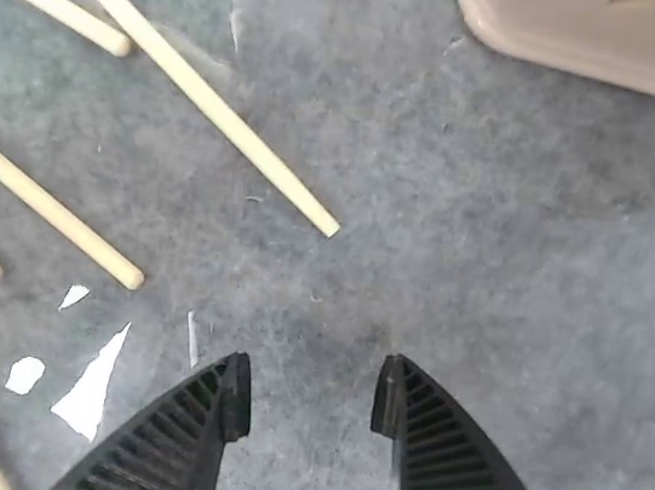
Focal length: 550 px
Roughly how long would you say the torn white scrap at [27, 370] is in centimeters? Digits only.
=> 1.2
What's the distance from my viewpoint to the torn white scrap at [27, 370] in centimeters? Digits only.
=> 15.7
